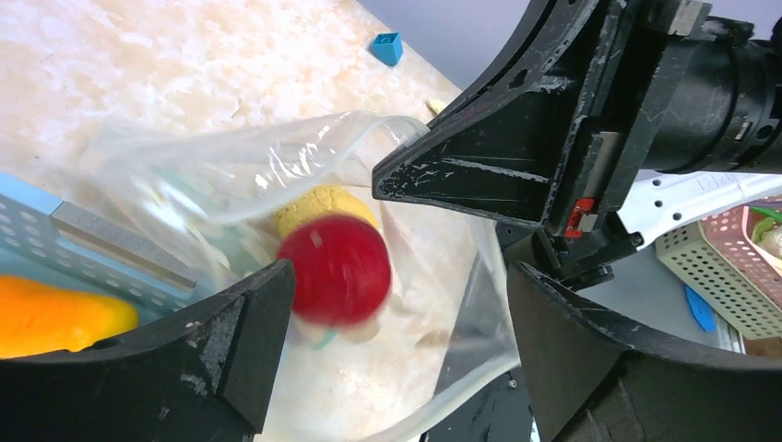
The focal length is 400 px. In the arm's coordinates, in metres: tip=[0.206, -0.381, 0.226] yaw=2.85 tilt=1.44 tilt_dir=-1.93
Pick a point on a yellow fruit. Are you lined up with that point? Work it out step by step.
Yellow fruit: pixel (326, 200)
Going straight down, the gripper lands at: (265, 370)
Offset right in the picture ≈ 0.015 m
Offset up in the picture ≈ 0.125 m
Picture right, in the arm's axes = (cos(yaw), sin(yaw)) = (cos(2.85), sin(2.85)) = (-0.958, 0.287)
Picture up, in the arm's axes = (-sin(yaw), cos(yaw)) = (-0.287, -0.958)
Move = offset right × picture right + offset up × picture up = 0.015 × (-0.958, 0.287) + 0.125 × (-0.287, -0.958) = (-0.050, -0.115) m
Goal = tip + move = (0.206, -0.381) + (-0.050, -0.115) = (0.156, -0.496) m
Length of the move = √((-0.050)² + (-0.115)²) = 0.125 m
Lined up (within 0.02 m)? 0.125 ≥ 0.02, so no
